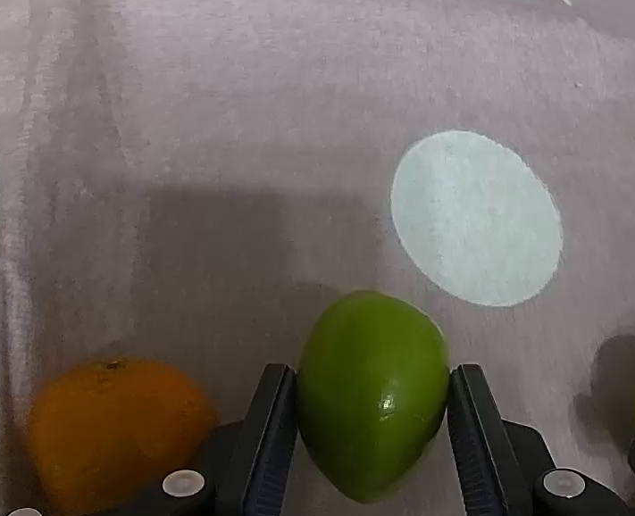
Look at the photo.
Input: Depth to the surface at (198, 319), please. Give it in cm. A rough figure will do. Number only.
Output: 15
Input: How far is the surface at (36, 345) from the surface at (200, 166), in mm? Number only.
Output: 81
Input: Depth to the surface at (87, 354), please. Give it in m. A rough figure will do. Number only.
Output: 0.13
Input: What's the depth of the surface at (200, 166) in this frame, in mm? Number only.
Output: 174
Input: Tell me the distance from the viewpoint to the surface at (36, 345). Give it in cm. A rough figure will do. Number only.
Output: 12
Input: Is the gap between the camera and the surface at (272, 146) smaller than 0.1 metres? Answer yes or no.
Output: No.
